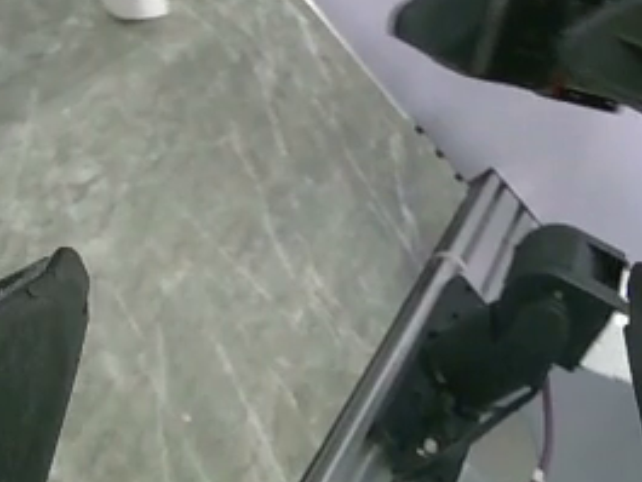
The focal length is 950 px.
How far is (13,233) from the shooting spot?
0.49 m

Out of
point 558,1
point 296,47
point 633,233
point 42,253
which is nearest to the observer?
point 558,1

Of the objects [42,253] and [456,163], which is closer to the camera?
[42,253]

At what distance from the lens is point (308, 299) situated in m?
0.63

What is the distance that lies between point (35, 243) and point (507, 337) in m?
0.29

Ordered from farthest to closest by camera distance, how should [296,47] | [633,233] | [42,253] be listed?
[633,233], [296,47], [42,253]

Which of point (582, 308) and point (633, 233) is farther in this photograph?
point (633, 233)

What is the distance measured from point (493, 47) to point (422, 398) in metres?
0.26

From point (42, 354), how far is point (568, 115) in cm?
79.4

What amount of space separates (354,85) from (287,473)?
383mm

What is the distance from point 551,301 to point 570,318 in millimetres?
20

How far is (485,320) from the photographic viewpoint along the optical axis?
628 mm

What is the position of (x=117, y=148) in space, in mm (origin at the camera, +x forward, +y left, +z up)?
(575, 121, 56)

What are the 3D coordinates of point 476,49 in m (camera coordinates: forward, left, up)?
(0.463, -0.077, 0.095)

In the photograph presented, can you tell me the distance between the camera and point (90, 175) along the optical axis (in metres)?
0.55

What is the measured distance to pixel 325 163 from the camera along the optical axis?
72.3 cm

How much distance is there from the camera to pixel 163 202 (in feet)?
1.90

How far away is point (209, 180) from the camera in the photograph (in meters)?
0.62

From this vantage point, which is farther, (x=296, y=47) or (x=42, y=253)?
(x=296, y=47)

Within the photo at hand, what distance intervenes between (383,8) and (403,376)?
1.294ft

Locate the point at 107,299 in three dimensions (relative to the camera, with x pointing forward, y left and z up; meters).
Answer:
(0.513, 0.111, -0.030)

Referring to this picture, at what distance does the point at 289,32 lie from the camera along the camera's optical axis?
30.85 inches

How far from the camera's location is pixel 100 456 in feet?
1.52
